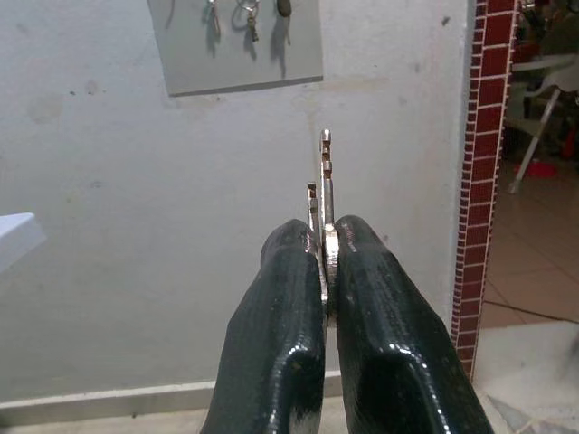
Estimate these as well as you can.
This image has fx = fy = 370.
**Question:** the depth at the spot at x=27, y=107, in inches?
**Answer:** ~27.3 in.

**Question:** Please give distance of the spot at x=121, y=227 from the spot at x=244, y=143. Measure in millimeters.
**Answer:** ~335 mm.

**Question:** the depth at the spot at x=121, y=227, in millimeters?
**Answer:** ~799 mm.

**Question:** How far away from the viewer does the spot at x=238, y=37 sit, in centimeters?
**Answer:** ~64.0 cm.

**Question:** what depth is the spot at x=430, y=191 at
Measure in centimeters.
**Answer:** ~78.1 cm.

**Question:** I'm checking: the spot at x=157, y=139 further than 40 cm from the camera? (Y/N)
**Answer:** Y.

